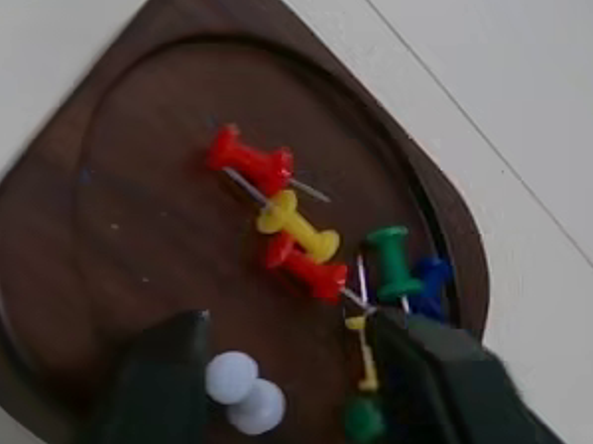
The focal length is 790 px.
[request] From the camera, how far is point column 110, row 391?
[reply] It's roughly 0.074 meters from the lens.
[request] Checking: how far is the dark red-brown tray seen at column 104, row 195 from my camera right now? Not visible? Then just say n/a.
[reply] About 0.114 meters from the camera.
